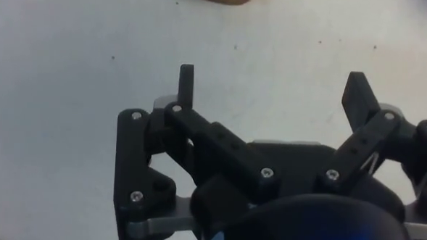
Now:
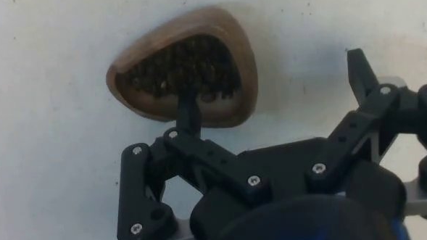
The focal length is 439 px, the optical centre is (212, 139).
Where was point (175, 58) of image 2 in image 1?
out of view
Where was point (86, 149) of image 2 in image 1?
[94, 16]
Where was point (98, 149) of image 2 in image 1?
[106, 19]
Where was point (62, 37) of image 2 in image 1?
out of view
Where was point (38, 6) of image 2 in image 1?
out of view
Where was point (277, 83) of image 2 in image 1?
out of view
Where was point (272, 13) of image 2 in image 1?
out of view
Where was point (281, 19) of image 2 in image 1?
out of view
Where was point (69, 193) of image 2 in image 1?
[62, 61]
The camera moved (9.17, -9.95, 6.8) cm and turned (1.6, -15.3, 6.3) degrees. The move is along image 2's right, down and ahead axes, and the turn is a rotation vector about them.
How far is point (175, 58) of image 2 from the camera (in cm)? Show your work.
Same point in image 1: out of view, so can't triangulate
Depth by eye ~ 27.4 cm
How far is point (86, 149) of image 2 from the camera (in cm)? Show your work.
Same point in image 1: (94, 16)
Lens distortion: small
Corrected for the turn = (94, 16) rotated by (-1.6, 15.3, -6.3) degrees = (203, 40)
Disparity in x = 203 - 86 = 117 px
Pixels from centre = 203 - 212 = -9 px
Depth = (focal length * move right - pixels from centre * move ahead) / disparity = (439 * 9.17 - (-9) * 6.8) / 117 = (4025.63 - (-61.2)) / 117 = 4086.83 / 117 = 34.9 cm
